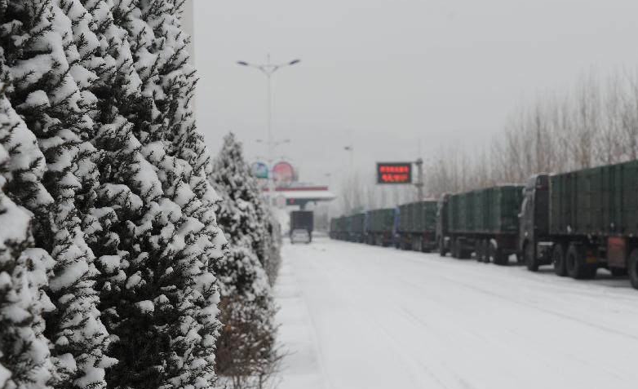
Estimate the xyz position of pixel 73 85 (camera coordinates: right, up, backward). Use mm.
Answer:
(-779, 347, -2373)

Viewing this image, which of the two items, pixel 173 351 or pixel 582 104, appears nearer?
pixel 173 351

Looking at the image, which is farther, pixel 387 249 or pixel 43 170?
pixel 387 249

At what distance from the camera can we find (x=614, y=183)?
19.2 m

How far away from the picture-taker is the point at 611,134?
1622 inches

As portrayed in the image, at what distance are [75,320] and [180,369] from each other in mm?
1117

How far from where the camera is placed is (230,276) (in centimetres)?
850

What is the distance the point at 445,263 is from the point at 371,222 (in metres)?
36.0

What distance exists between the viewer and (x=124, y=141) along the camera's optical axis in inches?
132

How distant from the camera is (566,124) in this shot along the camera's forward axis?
47855mm

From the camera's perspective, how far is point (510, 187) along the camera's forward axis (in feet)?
100

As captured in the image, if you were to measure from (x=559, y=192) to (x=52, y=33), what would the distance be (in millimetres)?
22710

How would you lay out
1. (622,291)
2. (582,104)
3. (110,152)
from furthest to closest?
1. (582,104)
2. (622,291)
3. (110,152)

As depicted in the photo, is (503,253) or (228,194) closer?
(228,194)

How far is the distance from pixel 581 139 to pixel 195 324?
44.0m

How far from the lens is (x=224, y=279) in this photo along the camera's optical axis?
8350mm

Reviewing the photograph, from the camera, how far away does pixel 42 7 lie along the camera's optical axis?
2.32 m

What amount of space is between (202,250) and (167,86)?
85 centimetres

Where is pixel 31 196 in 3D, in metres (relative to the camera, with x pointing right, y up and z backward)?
(-0.81, -0.01, -2.10)

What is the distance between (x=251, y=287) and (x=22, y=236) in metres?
7.04

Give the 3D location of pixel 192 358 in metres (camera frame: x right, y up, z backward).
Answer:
(-0.60, -0.78, -3.51)

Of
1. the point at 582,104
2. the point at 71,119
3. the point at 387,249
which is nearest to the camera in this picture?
the point at 71,119

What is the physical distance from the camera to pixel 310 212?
73.8 meters
